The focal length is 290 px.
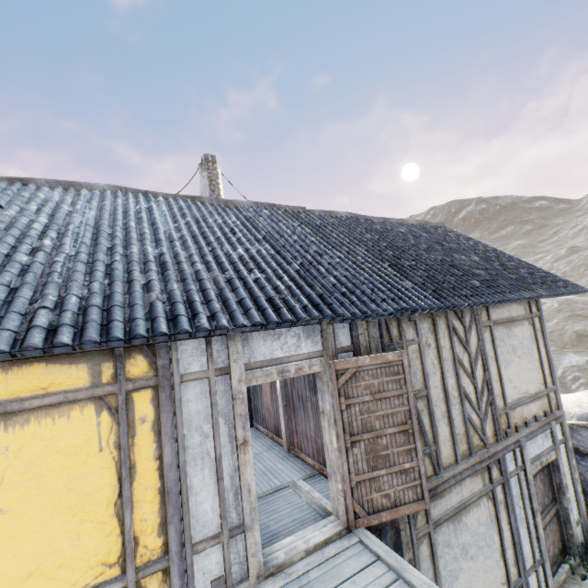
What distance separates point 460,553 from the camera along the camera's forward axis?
4879mm

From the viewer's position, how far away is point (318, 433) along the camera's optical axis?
5.72 m

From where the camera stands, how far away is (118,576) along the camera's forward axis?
278 cm

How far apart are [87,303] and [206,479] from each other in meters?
2.25

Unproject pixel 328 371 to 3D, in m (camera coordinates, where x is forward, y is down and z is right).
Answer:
(4.14, 1.09, 0.49)

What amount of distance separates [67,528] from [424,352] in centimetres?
517

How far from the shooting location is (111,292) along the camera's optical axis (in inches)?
119

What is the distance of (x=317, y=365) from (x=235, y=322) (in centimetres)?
157

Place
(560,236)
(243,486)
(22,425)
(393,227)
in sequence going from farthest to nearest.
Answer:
1. (560,236)
2. (393,227)
3. (243,486)
4. (22,425)

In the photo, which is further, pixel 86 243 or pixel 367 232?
pixel 367 232

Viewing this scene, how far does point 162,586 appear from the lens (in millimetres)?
2932

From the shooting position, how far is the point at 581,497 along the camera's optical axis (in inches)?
273

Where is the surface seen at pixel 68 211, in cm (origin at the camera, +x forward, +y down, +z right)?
(463, -130, -355)

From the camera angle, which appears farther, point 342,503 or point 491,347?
point 491,347

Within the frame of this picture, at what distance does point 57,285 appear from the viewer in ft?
9.73

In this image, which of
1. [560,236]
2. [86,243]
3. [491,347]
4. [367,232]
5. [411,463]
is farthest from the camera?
[560,236]

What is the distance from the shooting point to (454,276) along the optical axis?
5.97m

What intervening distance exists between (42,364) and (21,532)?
4.63 ft

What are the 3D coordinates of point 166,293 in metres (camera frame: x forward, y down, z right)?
(3.30, -0.01, -1.43)

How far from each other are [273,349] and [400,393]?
1.99 m

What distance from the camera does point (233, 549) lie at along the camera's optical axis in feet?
10.8

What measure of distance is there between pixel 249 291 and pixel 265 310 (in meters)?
0.46

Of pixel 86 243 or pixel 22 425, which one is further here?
pixel 86 243
